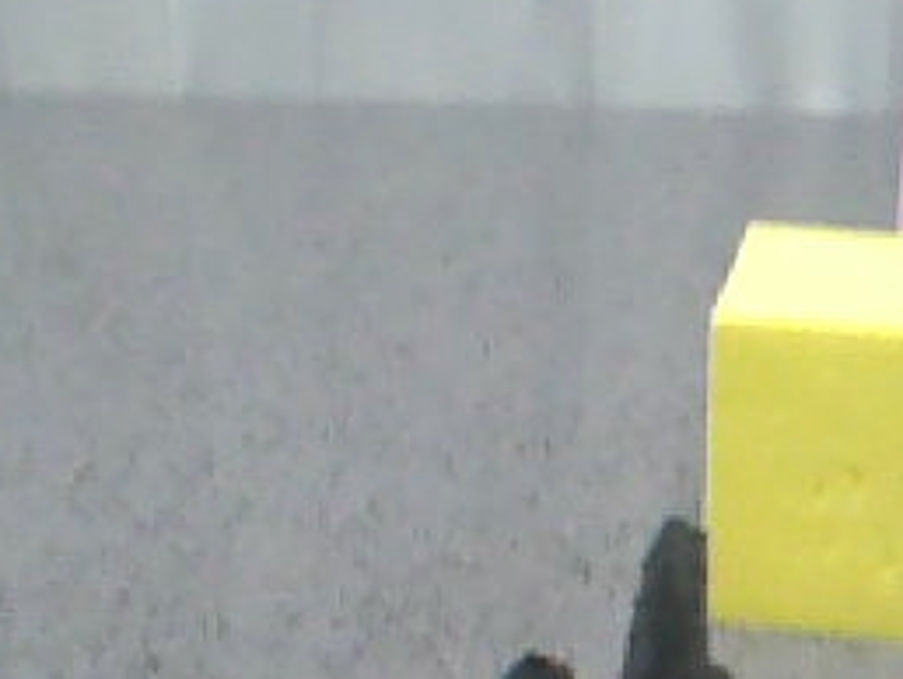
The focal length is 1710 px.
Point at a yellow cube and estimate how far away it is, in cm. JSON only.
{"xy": [880, 358], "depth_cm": 31.0}
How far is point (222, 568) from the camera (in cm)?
35.2
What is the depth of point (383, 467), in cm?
40.0
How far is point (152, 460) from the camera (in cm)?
40.2
